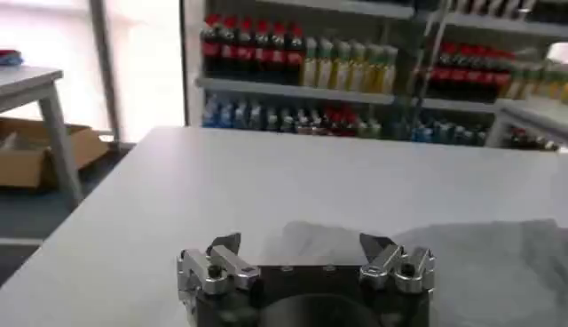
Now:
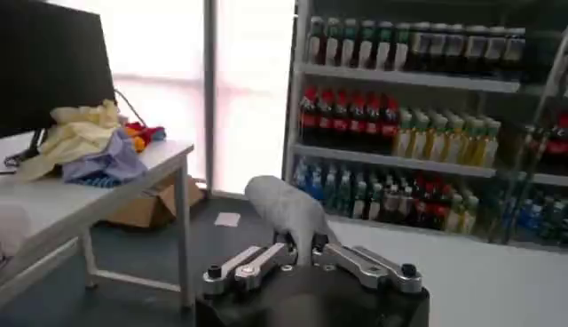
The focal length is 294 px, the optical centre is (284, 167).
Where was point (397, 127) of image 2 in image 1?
[302, 55]
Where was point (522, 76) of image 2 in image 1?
[415, 2]
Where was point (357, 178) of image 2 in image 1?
[268, 112]
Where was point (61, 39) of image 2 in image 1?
out of view
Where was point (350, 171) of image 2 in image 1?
[260, 105]
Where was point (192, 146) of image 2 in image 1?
[57, 72]
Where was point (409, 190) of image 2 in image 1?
[318, 121]
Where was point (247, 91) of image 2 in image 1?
[146, 25]
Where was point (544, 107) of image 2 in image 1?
[430, 33]
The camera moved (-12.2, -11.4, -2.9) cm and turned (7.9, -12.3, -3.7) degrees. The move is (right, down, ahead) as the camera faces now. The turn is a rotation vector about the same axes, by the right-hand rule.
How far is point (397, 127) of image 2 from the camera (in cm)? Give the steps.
Match in image 1: (302, 55)
Lens distortion: small
Without the rotation = (302, 55) rotated by (-7.9, 12.3, 3.7) degrees = (371, 100)
Parallax in y = 100 - 127 = -27 px
Pixels from centre = 100 - 167 = -67 px
Depth = (focal length * move down - pixels from centre * move ahead) / parallax = (294 * (-11.4) - (-67) * (-2.9)) / (-27) = (-3351.6 - 194.3) / (-27) = -3545.9 / (-27) = 131.3 cm
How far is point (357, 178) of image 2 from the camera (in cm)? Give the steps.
Match in image 1: (268, 112)
Lens distortion: small
Without the rotation = (268, 112) rotated by (-7.9, 12.3, 3.7) degrees = (334, 154)
Parallax in y = 154 - 178 = -24 px
Pixels from centre = 154 - 167 = -13 px
Depth = (focal length * move down - pixels from centre * move ahead) / parallax = (294 * (-11.4) - (-13) * (-2.9)) / (-24) = (-3351.6 - 37.7) / (-24) = -3389.3 / (-24) = 141.2 cm
